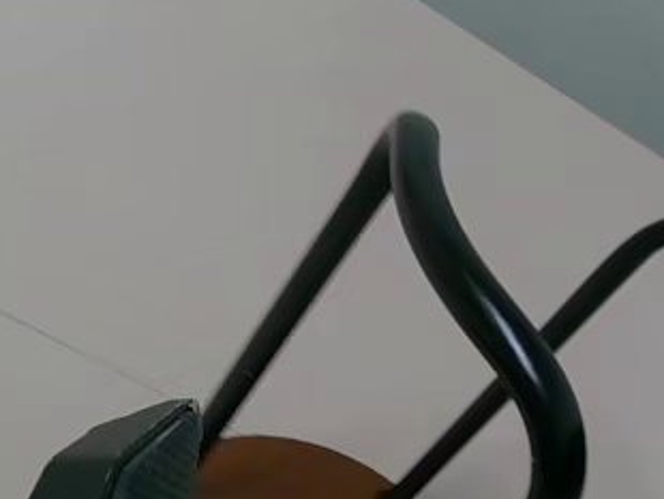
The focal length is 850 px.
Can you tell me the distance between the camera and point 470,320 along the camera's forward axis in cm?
9.5

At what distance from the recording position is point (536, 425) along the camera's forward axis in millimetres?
92

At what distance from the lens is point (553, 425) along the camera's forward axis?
3.61 inches

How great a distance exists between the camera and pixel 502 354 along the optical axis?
9.3 cm

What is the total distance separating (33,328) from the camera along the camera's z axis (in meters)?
0.23

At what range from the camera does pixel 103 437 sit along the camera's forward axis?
0.275 ft
